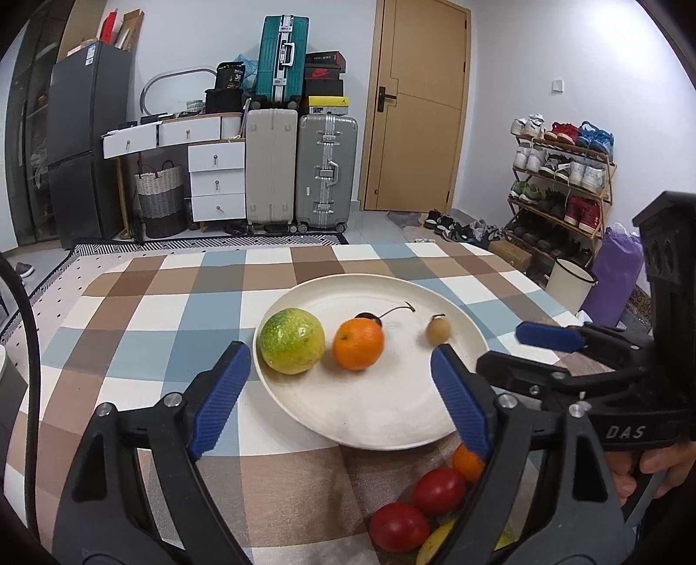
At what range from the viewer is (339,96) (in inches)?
55.85

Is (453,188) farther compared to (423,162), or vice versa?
(453,188)

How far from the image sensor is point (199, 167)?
133.0 cm

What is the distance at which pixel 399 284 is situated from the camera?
0.29m

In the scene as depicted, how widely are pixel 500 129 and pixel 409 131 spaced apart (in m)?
0.77

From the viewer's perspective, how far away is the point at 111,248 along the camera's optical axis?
1293 millimetres

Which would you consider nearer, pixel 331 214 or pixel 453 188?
pixel 331 214

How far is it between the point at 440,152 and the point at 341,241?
135.1 cm

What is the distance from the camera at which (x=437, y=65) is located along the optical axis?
166.5 centimetres

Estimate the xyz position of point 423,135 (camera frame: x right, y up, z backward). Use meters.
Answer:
(0.718, 1.165, -2.001)

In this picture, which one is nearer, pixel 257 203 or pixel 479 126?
pixel 257 203

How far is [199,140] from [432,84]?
1.87 meters

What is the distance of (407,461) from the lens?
0.14 m

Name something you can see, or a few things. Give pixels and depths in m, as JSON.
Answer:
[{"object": "small tan round fruit", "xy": [438, 331], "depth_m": 0.227}, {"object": "round cream-white plate", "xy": [378, 416], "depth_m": 0.170}, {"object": "speckled green-yellow round fruit", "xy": [292, 340], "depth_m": 0.173}, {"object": "small orange citrus", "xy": [359, 343], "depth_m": 0.191}, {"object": "table", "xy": [175, 304], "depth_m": 0.258}]

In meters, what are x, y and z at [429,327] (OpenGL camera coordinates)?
(0.082, -0.052, -0.233)

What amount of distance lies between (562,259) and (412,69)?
5.940 feet

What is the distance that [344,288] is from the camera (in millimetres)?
287

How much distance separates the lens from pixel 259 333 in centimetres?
20.1
